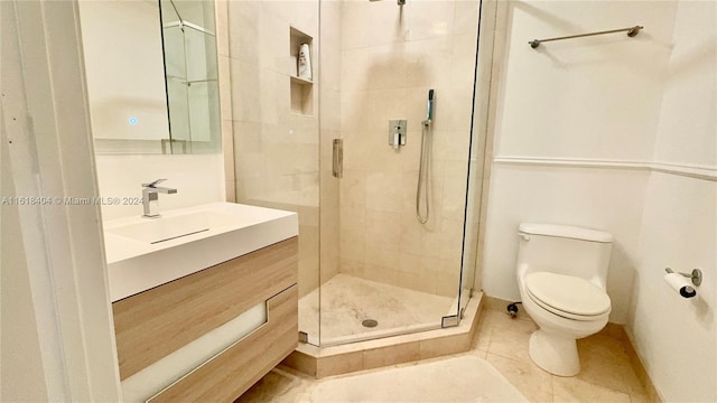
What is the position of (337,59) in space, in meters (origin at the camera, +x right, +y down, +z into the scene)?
(-0.15, -1.00, 2.30)

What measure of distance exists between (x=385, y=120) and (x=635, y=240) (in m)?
1.64

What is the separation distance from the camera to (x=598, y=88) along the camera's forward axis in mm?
1782

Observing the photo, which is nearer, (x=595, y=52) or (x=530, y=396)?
(x=530, y=396)

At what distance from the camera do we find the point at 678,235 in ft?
4.54

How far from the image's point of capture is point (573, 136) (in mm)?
1858

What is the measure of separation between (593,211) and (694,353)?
876 millimetres

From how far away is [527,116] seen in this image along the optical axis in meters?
1.93

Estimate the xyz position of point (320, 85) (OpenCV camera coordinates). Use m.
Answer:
(-0.25, -0.76, 2.15)

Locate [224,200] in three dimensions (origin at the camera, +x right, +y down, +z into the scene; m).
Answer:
(-0.69, 0.00, 1.68)

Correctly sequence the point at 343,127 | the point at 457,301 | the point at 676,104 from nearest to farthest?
the point at 676,104 → the point at 457,301 → the point at 343,127

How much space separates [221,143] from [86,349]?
53.5 inches

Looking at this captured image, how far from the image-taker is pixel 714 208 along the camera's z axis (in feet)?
3.76

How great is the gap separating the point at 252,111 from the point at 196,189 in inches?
20.2

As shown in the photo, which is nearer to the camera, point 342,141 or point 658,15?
point 658,15

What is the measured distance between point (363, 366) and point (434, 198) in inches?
45.6

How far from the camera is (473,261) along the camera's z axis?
220 cm

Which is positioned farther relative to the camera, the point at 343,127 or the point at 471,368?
the point at 343,127

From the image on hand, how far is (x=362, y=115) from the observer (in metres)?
2.34

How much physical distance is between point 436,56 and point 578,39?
2.53 ft

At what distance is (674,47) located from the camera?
1.60 m

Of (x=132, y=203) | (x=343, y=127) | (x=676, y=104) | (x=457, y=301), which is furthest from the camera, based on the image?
(x=343, y=127)

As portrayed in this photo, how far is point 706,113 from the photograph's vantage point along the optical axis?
1.26m
